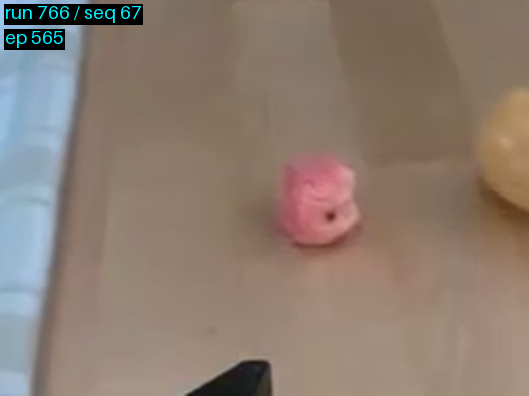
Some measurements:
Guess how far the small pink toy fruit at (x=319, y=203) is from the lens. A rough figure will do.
Around 24 centimeters.
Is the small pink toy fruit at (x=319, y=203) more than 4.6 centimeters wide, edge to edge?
No.
